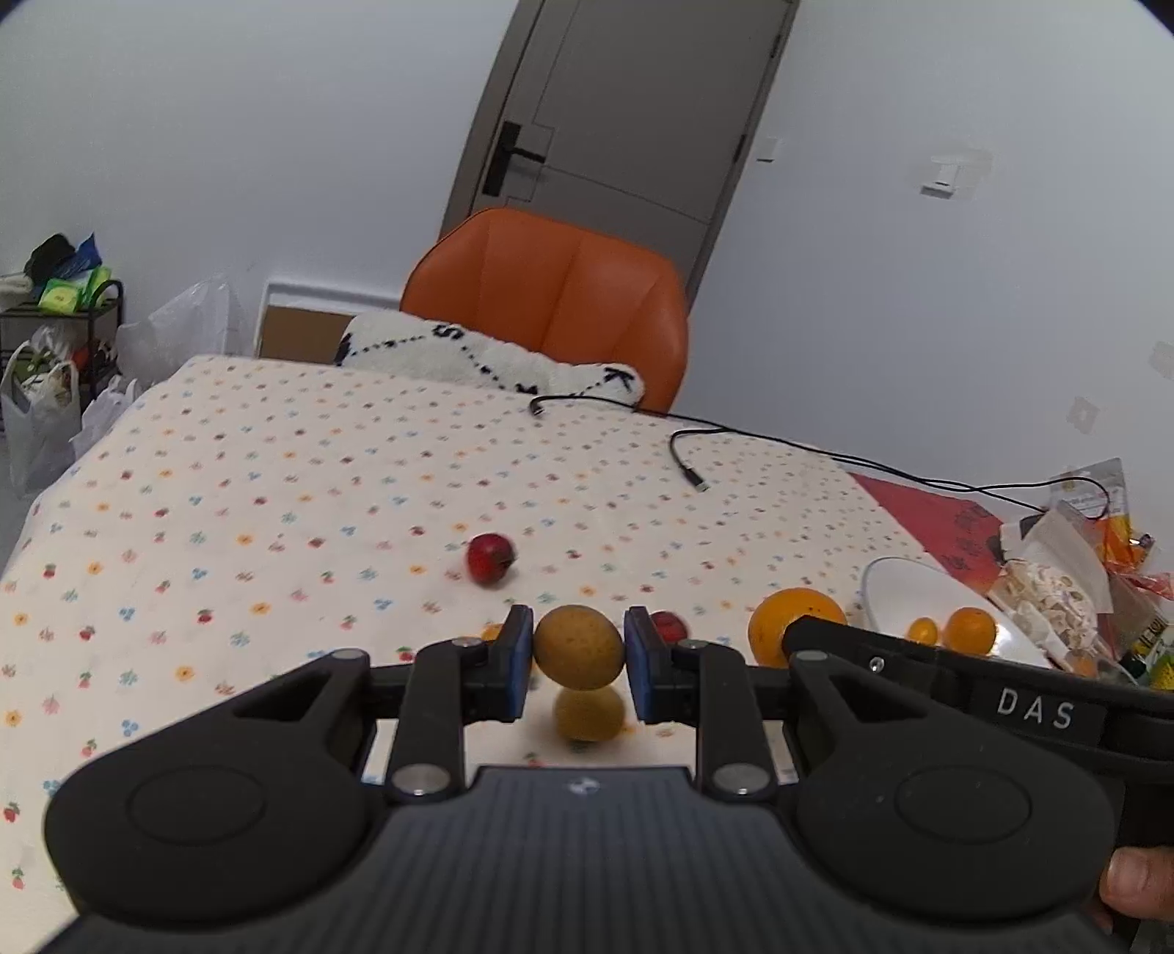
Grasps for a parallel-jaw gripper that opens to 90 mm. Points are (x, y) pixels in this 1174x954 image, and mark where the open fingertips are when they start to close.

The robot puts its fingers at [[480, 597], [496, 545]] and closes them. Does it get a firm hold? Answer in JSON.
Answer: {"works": true}

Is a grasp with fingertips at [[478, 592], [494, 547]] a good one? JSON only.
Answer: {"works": true}

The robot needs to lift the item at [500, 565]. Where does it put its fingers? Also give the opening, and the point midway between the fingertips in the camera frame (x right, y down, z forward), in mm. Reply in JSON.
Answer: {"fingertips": [[451, 564], [522, 572]], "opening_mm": 37, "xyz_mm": [-48, 39, 268]}

